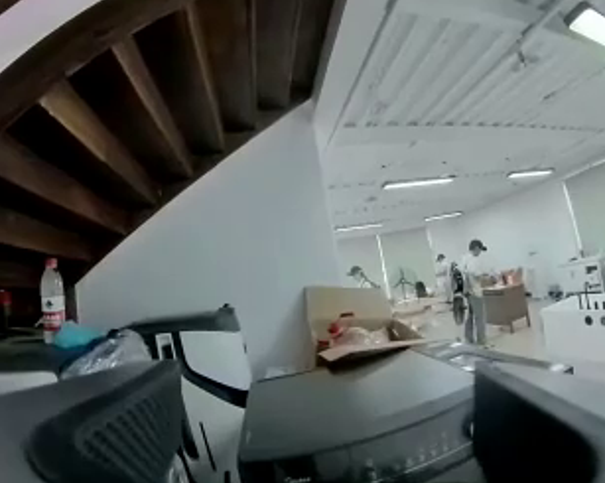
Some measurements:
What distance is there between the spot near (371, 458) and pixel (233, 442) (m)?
0.99 meters
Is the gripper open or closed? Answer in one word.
Open
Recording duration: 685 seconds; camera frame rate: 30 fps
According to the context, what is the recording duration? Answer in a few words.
685 seconds
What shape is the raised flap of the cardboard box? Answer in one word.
Rectangular
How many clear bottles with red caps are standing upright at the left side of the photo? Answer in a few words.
One bottle
